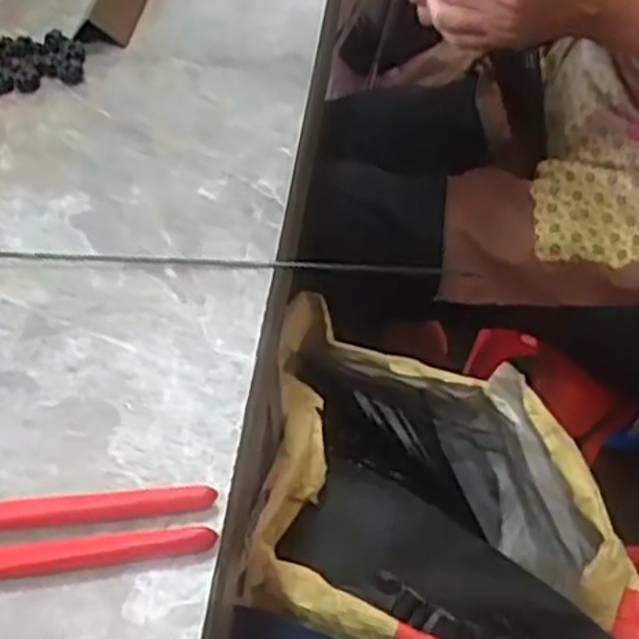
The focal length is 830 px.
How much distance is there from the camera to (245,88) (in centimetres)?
63.1

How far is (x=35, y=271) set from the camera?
0.49 meters

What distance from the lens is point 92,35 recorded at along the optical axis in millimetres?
656

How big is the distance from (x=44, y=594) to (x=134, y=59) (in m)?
0.45

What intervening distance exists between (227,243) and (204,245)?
0.01m

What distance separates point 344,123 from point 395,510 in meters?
0.46

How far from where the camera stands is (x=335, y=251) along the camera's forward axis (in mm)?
750

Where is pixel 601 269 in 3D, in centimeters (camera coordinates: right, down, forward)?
(23.8, -4.1, 72.9)

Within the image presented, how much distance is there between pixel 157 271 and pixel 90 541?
0.18 metres

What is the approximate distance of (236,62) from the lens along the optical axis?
2.216ft

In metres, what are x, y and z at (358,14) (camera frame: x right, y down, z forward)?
(0.057, -0.456, 1.295)

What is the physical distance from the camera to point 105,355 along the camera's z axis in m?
0.45

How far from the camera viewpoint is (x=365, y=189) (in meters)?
0.75

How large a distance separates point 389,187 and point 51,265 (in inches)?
14.50

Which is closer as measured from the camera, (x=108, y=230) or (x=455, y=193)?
(x=108, y=230)

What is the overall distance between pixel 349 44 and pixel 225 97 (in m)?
0.78

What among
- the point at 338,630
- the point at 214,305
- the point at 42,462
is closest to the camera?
the point at 42,462

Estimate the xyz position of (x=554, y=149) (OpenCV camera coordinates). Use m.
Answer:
(0.230, -0.166, 0.852)

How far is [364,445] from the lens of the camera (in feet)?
2.51

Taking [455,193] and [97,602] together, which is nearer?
[97,602]

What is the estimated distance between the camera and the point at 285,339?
730 mm

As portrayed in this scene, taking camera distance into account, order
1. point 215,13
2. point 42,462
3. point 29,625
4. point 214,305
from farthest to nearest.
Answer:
point 215,13 → point 214,305 → point 42,462 → point 29,625

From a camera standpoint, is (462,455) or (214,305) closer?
(214,305)
